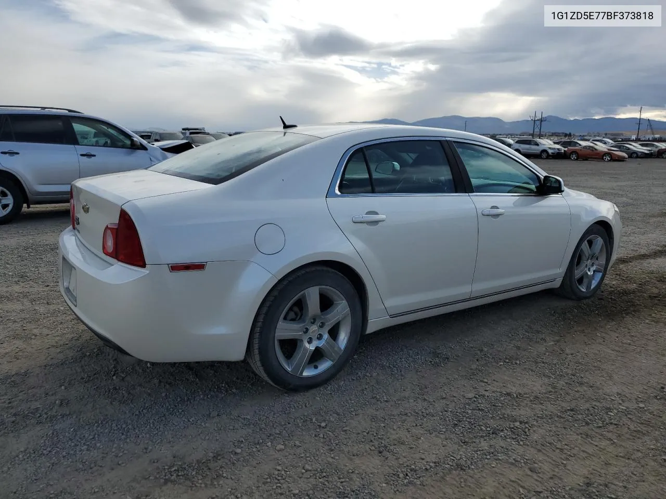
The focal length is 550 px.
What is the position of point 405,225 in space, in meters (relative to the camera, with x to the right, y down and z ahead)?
(0.45, -0.15, 3.43)

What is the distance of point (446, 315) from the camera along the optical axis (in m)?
4.49

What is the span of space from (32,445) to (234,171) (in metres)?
1.74

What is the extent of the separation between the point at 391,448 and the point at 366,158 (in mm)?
1747

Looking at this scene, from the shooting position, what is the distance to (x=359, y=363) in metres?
3.60

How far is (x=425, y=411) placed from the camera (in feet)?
9.84

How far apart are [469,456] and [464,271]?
4.89ft

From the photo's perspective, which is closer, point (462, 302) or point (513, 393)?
point (513, 393)

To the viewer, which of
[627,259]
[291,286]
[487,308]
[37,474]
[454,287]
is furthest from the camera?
[627,259]

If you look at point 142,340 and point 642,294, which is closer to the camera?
point 142,340

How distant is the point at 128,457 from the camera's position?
2.58 metres

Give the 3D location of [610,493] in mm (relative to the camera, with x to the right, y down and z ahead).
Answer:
(1199, 1055, 2355)

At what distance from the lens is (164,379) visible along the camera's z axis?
10.9ft

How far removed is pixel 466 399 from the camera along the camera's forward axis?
10.3ft

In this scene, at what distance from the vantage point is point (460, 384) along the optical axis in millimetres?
3311

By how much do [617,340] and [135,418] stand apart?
3359mm

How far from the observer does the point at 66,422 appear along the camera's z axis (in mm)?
2838

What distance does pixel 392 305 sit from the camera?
11.5 ft

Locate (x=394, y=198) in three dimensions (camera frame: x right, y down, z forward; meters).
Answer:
(0.39, -0.32, 3.47)

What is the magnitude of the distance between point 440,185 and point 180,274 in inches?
76.1

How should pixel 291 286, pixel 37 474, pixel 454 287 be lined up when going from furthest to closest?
pixel 454 287 > pixel 291 286 > pixel 37 474

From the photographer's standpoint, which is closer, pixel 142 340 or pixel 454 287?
pixel 142 340

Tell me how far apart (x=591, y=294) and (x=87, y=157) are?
7580mm
